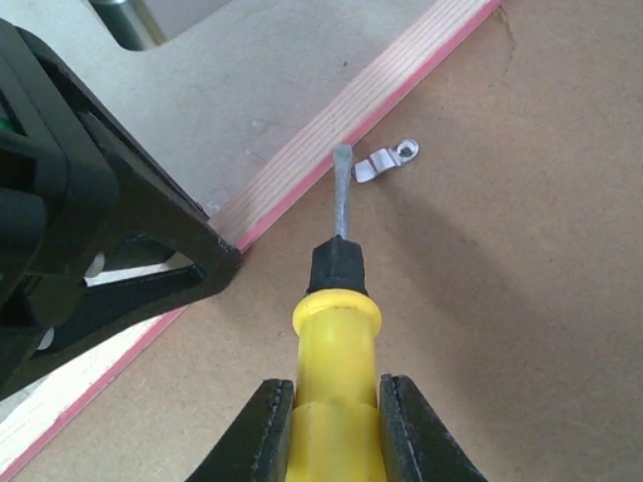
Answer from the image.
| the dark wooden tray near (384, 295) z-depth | not in the image |
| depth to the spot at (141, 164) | 11 cm |
